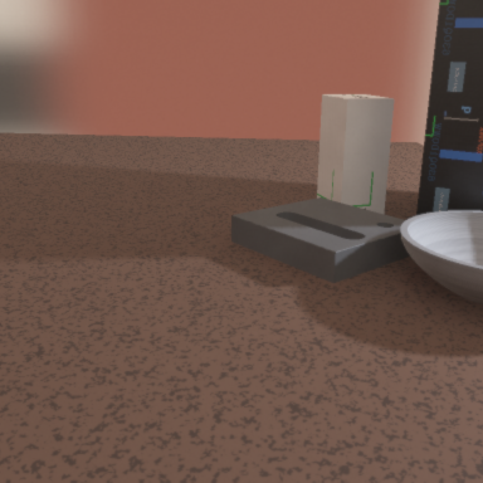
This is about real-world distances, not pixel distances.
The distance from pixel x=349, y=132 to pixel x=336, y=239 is 0.128 metres.
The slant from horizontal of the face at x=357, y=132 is 90°.
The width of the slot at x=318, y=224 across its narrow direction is 0.019 metres.
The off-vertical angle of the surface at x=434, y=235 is 40°.
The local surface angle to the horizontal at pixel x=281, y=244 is 90°.
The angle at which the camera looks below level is 18°.
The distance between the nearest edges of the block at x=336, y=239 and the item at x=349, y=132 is 0.005 metres.
